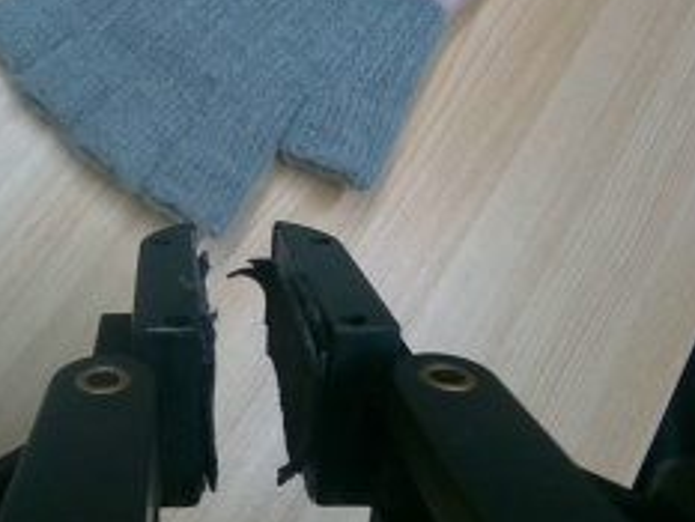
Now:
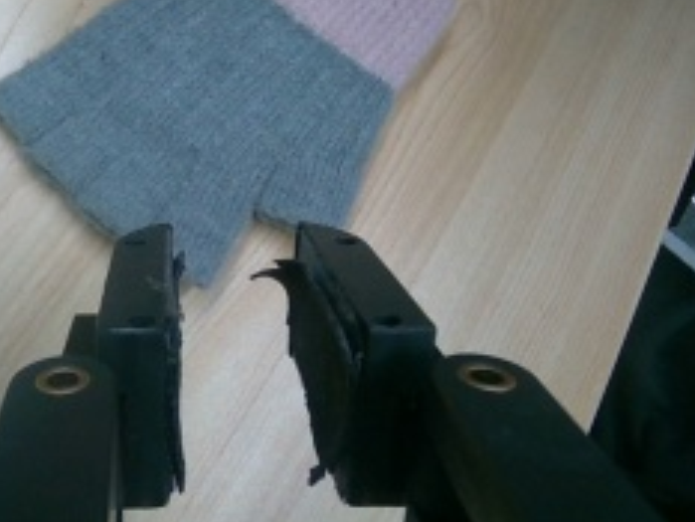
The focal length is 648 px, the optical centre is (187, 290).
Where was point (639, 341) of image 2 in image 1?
out of view
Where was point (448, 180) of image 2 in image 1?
[507, 119]
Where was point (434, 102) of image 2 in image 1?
[492, 29]
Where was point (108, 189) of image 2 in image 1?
[109, 122]
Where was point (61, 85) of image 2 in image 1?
[57, 3]
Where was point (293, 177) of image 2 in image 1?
[325, 111]
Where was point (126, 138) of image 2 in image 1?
[131, 65]
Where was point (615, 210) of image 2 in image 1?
out of view
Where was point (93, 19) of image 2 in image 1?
out of view
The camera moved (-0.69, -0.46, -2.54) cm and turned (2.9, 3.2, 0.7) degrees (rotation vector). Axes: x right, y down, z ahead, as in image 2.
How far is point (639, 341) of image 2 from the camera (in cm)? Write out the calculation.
Same point in image 1: out of view, so can't triangulate
Depth ≈ 26.2 cm
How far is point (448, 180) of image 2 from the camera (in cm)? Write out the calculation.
Same point in image 1: (507, 119)
Lens distortion: small
With the camera's turn undone = (507, 119) rotated by (-2.9, -3.2, -0.7) degrees = (458, 154)
Shift in y = 154 - 180 = -26 px
Pixels from centre = 154 - 290 = -136 px
Depth = (focal length · move down - pixels from centre · move ahead) / shift = (648 · (-0.46) - (-136) · (-2.54)) / (-26) = (-298.08 - 345.44) / (-26) = -643.52 / (-26) = 24.8 cm
